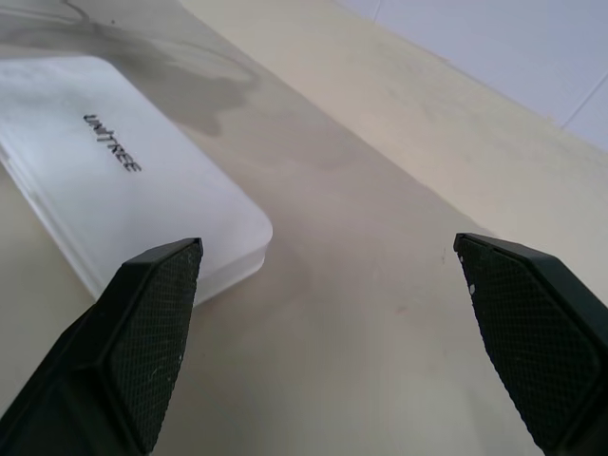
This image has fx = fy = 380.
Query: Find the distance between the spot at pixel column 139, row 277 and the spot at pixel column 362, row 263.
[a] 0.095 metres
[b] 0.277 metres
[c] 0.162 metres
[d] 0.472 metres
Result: [c]
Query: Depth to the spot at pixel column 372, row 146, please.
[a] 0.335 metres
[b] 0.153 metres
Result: [a]
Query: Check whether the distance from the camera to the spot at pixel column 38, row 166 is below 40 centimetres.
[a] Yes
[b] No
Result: [a]
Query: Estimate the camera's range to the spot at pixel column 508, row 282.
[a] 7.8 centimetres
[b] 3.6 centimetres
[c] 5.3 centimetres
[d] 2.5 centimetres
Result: [a]
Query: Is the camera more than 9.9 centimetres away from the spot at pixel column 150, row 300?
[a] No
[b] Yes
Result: [a]
